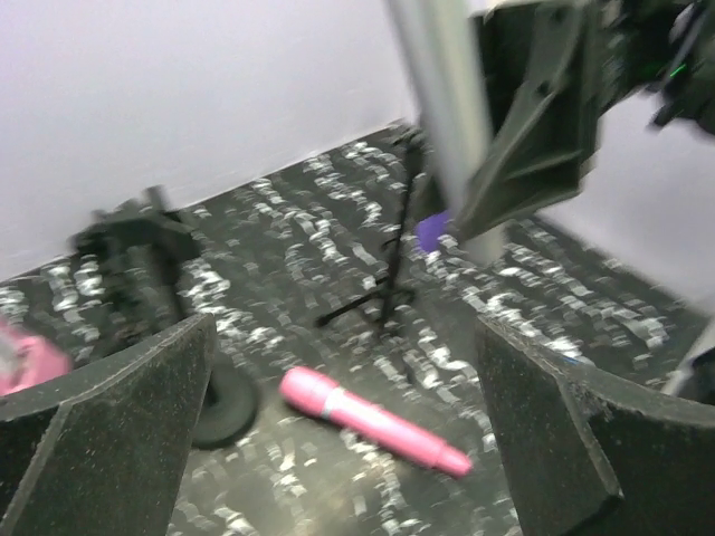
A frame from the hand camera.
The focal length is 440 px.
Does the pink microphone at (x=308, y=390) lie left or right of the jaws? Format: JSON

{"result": "left"}

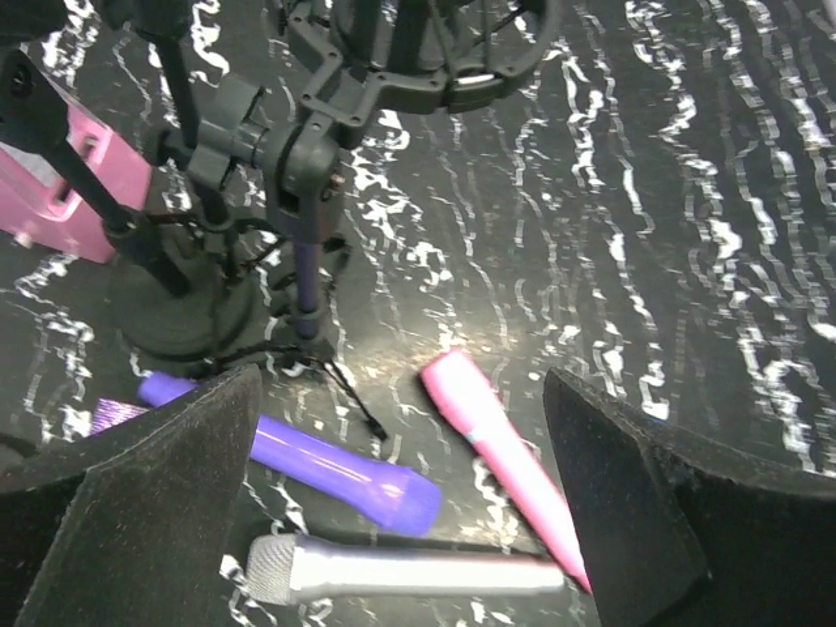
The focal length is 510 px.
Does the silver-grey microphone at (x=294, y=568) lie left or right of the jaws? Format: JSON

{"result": "left"}

